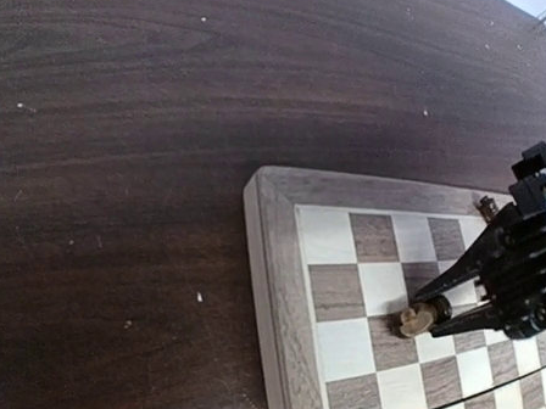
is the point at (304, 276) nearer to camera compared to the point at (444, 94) yes
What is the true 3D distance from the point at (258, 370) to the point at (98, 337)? Estimated: 3.2 inches.
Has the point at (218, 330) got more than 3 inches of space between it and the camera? yes
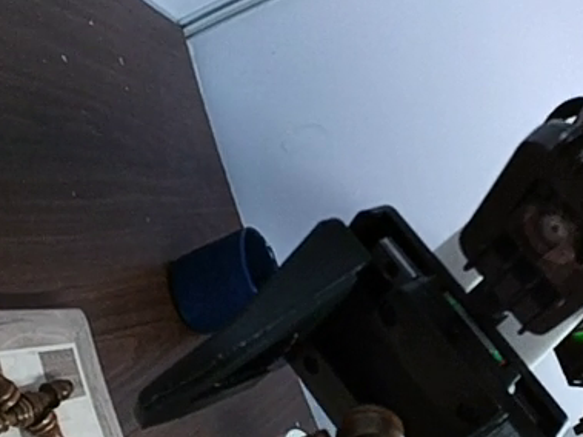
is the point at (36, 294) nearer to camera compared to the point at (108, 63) yes
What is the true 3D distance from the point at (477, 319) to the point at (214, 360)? Estimated: 3.3 inches.
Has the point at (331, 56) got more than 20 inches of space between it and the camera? yes
